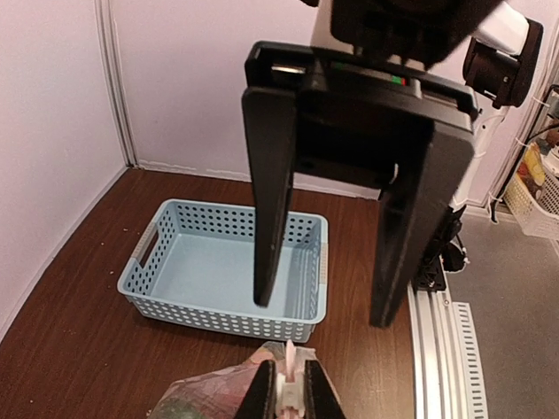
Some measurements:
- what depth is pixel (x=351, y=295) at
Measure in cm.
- Approximately 48.2 cm.
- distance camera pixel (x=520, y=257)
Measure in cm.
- Close to 54.9 cm.
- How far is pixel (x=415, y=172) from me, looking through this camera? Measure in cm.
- It's 10.3 cm away.
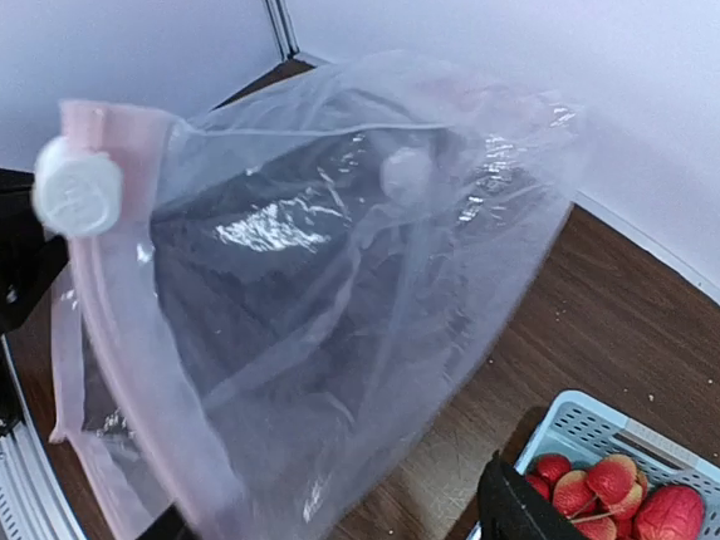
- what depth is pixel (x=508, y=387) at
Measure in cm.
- Approximately 39.1 cm.
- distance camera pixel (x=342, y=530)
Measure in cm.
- Close to 34.1 cm.
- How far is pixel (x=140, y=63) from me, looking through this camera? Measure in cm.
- It's 57.9 cm away.
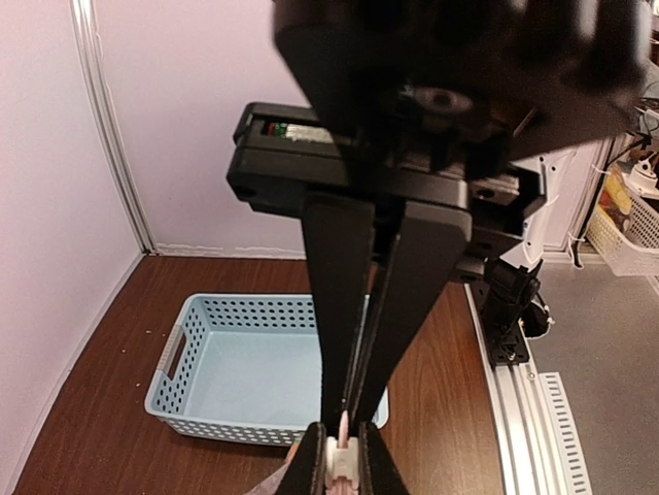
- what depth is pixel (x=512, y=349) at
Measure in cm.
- Approximately 49.2 cm.
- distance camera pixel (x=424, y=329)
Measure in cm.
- Close to 55.2 cm.
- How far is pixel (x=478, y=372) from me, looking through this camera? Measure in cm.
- It's 47.9 cm away.
